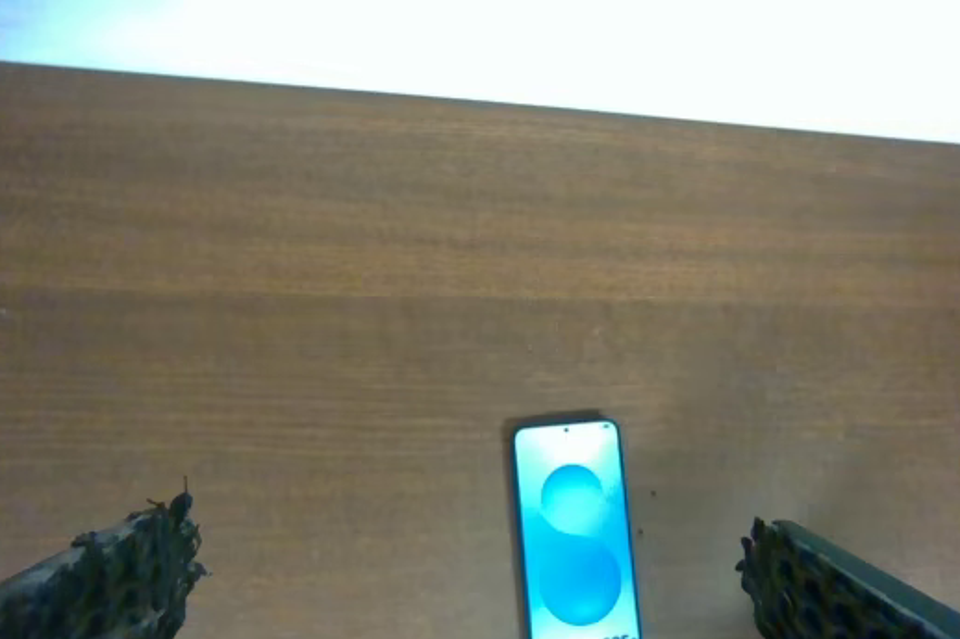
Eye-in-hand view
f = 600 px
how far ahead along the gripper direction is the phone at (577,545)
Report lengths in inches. 9
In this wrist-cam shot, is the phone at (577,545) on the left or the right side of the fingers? right
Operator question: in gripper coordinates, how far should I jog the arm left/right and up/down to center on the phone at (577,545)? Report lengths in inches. right: 2 and down: 9
